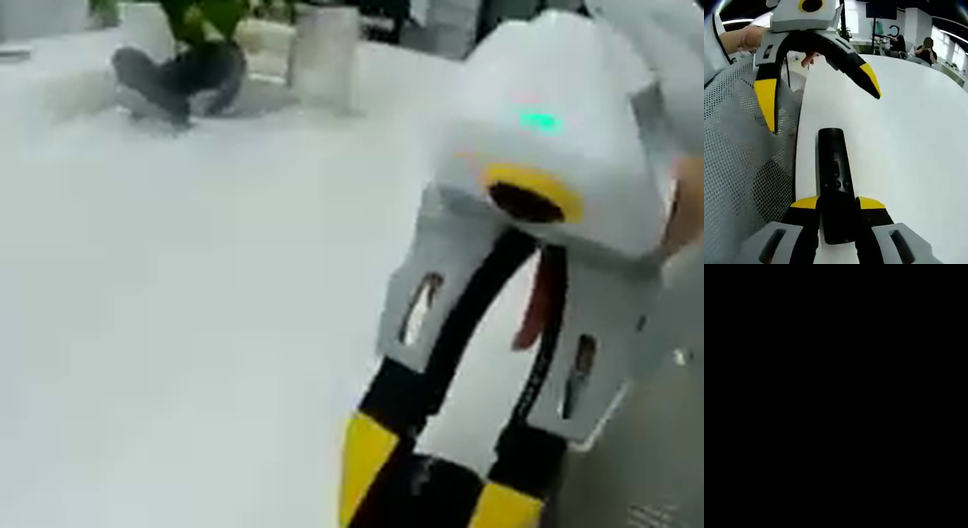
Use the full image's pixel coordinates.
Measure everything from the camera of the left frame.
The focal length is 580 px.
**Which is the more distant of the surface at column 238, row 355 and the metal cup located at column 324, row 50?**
the metal cup located at column 324, row 50

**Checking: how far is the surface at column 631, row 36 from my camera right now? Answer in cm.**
approx. 13.4 cm

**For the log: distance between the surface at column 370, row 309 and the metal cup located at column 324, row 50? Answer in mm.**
approx. 481 mm

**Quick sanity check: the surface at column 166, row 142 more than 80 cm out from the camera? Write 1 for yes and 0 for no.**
0

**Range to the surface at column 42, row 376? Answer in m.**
approx. 0.263 m

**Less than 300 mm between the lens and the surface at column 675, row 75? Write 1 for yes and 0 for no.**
1

